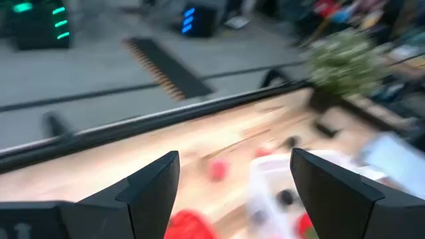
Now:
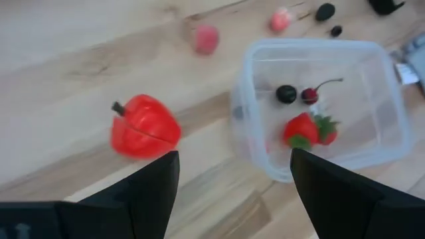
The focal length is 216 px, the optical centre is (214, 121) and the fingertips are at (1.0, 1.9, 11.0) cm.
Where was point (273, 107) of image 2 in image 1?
[281, 208]
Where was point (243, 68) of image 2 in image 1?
[251, 181]
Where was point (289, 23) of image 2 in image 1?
[270, 151]
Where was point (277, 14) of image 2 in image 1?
[261, 147]
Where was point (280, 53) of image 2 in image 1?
[273, 164]
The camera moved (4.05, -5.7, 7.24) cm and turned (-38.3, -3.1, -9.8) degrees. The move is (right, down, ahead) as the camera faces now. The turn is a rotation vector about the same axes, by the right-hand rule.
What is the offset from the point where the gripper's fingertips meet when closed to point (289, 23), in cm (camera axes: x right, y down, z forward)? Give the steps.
Match in image 1: (270, 151)
Lens distortion: small, but there's too little parallax to triangulate reliably
Depth by eye: about 28.1 cm
Right of the camera: about 9.8 cm
Down from the camera: about -12.9 cm
Offset = (right, down, depth) - fingertips = (9.8, -12.9, 28.1) - (1.0, 1.9, 11.0) = (8.8, -14.8, 17.1) cm
Between the fingers? no
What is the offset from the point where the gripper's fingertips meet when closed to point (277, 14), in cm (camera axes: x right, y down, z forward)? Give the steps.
Match in image 1: (261, 147)
Lens distortion: small, but there's too little parallax to triangulate reliably
Depth by eye: about 27.8 cm
Right of the camera: about 8.2 cm
Down from the camera: about -13.9 cm
Offset = (right, down, depth) - fingertips = (8.2, -13.9, 27.8) - (1.0, 1.9, 11.0) = (7.2, -15.8, 16.8) cm
Between the fingers? no
